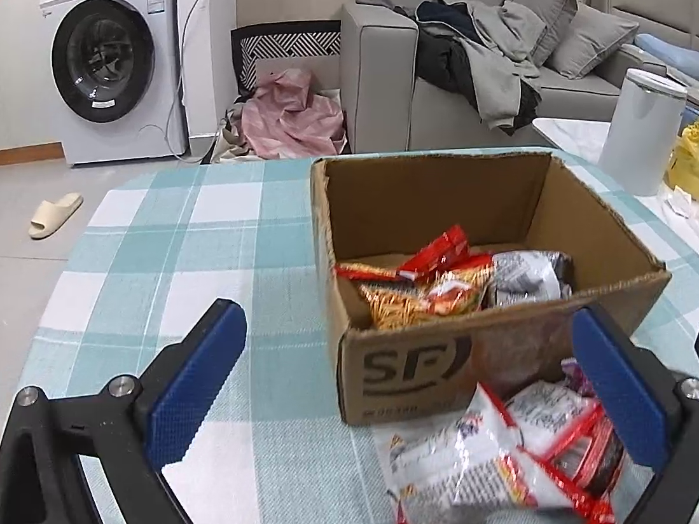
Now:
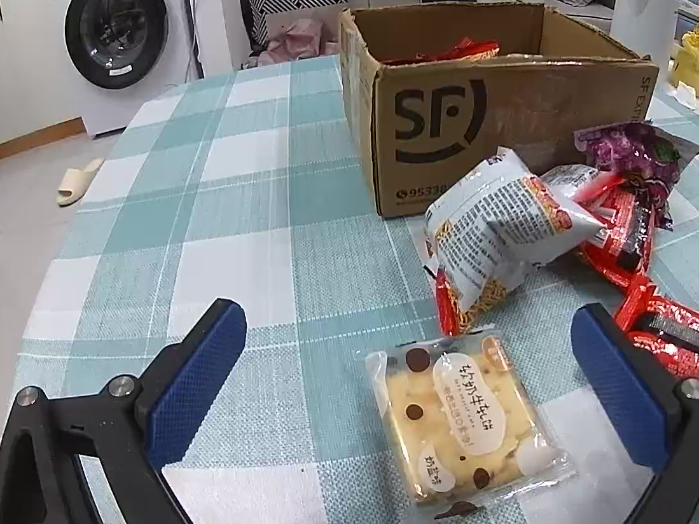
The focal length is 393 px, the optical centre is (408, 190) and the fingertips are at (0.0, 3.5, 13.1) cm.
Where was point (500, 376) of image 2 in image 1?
out of view
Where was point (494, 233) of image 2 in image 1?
[458, 509]
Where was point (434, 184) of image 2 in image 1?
[404, 406]
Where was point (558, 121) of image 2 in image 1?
[546, 350]
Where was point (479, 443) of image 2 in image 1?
out of view
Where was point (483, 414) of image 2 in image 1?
out of view
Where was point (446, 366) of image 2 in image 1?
out of view
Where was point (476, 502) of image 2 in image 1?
out of view
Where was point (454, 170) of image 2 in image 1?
[425, 397]
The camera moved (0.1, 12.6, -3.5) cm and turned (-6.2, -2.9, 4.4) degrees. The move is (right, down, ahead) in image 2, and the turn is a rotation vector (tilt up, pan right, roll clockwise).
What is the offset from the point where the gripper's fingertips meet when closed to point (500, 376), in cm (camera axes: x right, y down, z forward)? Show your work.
In image 1: out of view, so can't triangulate
Estimated depth: about 17.8 cm
Right of the camera: about 4.7 cm
Down from the camera: about 9.4 cm
From the fingertips = (right, down, depth) - fingertips = (4.7, 9.4, 17.8) - (0.0, 3.5, 13.1) = (4.7, 5.9, 4.7) cm
Between the fingers? no
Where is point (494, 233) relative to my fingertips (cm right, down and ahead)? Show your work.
In image 1: (458, 509)
Lens distortion: too large to triangulate
Estimated depth: about 20.8 cm
Right of the camera: about 4.7 cm
Down from the camera: about 2.3 cm
From the fingertips = (right, down, depth) - fingertips = (4.7, 2.3, 20.8) - (0.0, 3.5, 13.1) = (4.7, -1.2, 7.7) cm
Between the fingers? no
